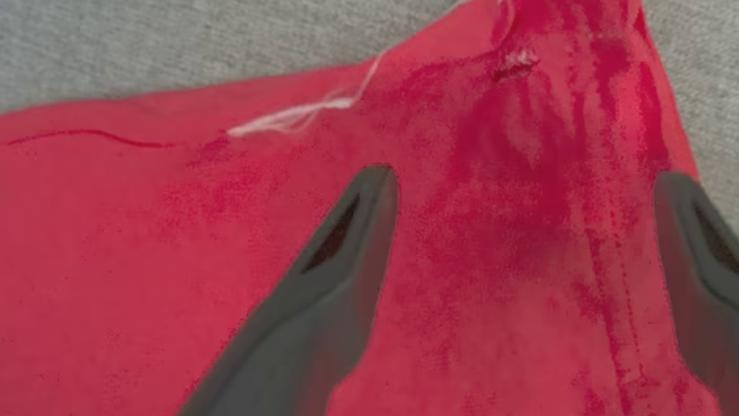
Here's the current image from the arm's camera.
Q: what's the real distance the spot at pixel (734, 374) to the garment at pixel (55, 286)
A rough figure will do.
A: 149 millimeters.
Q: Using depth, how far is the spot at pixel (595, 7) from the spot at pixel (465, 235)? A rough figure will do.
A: 54 millimeters.
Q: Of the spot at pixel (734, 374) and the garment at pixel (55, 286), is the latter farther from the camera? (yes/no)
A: Yes.
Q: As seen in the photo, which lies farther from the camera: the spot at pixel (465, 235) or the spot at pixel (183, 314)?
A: The spot at pixel (183, 314).
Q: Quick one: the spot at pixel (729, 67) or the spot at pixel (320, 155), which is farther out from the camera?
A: The spot at pixel (320, 155).
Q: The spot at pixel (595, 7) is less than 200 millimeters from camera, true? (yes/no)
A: Yes.
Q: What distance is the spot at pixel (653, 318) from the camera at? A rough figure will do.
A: 128 millimeters.
